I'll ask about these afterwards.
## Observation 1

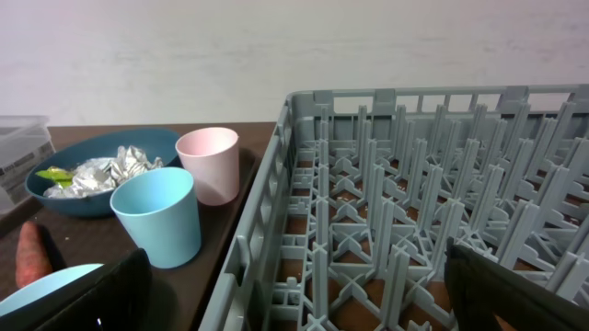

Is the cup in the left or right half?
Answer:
left
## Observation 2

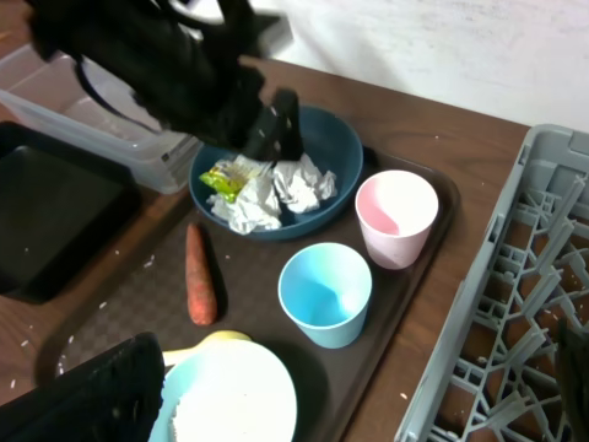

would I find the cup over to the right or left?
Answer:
right
